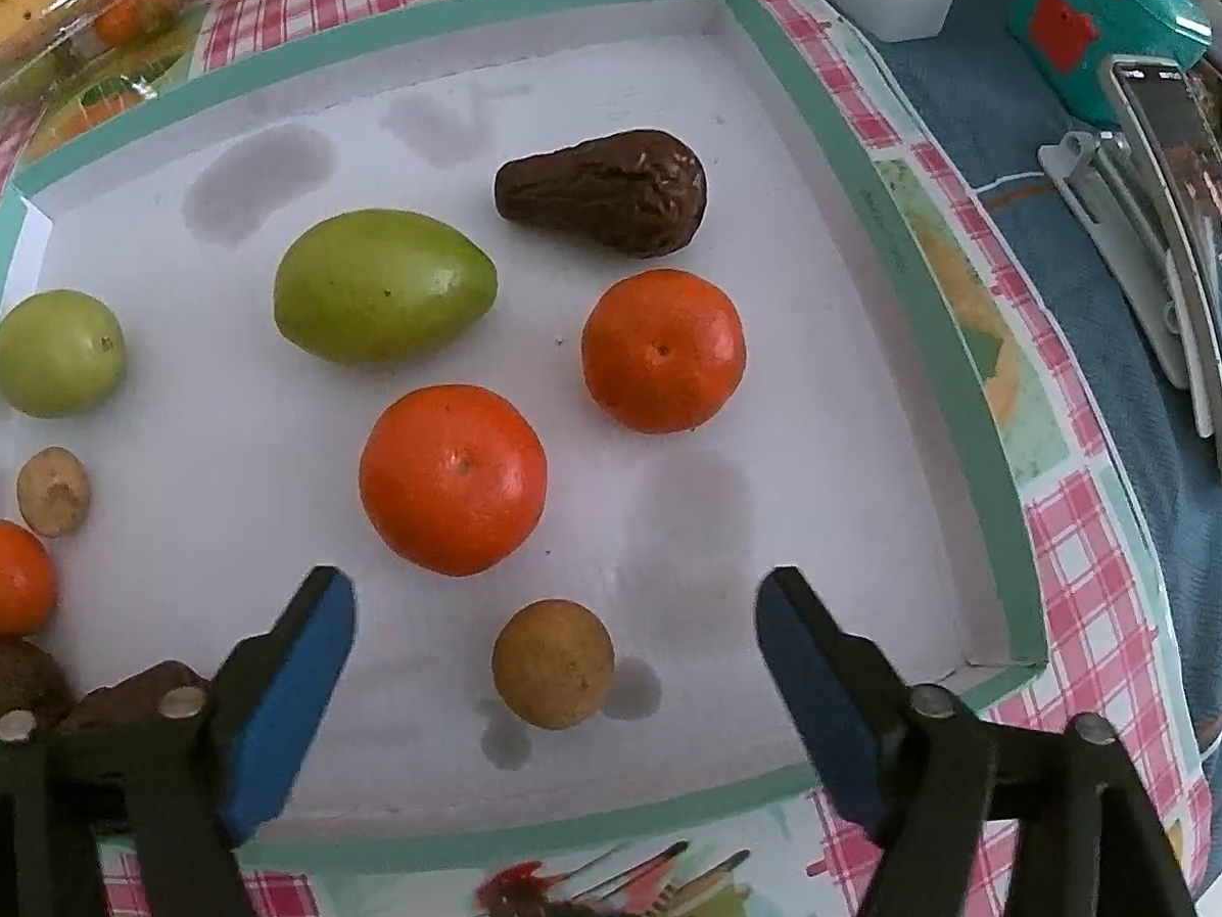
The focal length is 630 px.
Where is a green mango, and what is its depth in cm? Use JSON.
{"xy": [382, 286], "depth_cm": 13.2}
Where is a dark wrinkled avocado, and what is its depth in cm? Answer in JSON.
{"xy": [607, 193], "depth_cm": 14.4}
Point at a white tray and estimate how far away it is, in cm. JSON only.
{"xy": [860, 487], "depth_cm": 14.1}
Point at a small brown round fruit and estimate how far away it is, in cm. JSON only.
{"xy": [554, 662], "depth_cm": 11.5}
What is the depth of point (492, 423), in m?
0.122
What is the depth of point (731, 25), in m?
0.185
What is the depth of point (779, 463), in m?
0.145
